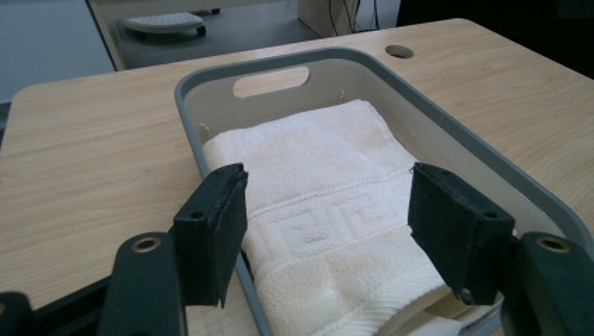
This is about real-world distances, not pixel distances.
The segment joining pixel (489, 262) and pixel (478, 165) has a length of 182 millimetres.
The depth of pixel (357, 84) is 328 millimetres.
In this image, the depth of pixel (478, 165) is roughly 227 millimetres.
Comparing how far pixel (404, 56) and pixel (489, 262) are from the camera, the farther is pixel (404, 56).
